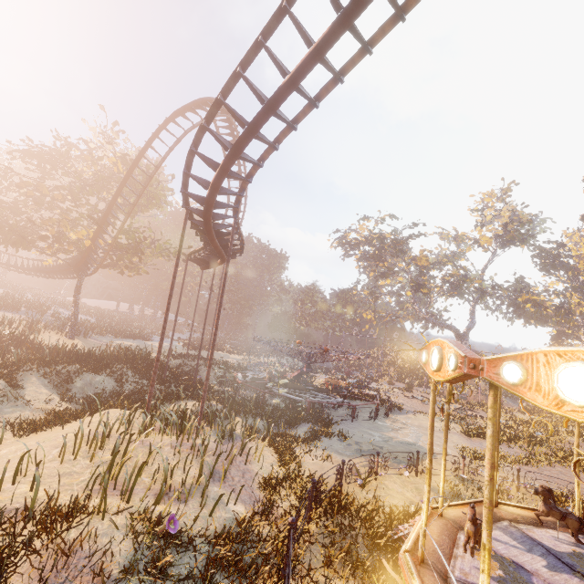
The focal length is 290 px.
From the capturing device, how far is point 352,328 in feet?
261

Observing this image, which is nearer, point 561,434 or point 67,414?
point 67,414

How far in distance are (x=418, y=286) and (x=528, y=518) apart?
41095mm

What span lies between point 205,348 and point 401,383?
28.7 metres

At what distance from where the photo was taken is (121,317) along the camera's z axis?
193 feet

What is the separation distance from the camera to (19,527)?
5.36 meters

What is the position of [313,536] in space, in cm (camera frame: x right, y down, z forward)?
(54, 618, 739)

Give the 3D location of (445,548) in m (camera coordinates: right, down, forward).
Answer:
(2.96, 4.94, 5.61)

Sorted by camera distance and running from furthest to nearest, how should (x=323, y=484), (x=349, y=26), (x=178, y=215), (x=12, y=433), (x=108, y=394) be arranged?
(x=178, y=215) → (x=108, y=394) → (x=12, y=433) → (x=323, y=484) → (x=349, y=26)

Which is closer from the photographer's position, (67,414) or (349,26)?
(349,26)

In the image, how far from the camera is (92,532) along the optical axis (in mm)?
5410

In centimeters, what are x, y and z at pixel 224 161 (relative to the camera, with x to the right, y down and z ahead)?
(-220, -423, 943)

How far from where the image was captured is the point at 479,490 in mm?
10969

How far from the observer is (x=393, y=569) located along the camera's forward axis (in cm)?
704

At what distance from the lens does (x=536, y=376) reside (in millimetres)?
2996

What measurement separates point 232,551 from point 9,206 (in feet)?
108

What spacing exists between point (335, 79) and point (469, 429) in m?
20.9

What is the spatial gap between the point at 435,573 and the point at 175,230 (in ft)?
263

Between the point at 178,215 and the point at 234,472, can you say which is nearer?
the point at 234,472

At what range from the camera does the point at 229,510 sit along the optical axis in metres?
7.73

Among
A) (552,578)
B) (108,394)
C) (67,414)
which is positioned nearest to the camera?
(552,578)

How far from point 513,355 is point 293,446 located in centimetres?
1114

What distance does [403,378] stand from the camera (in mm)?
44375
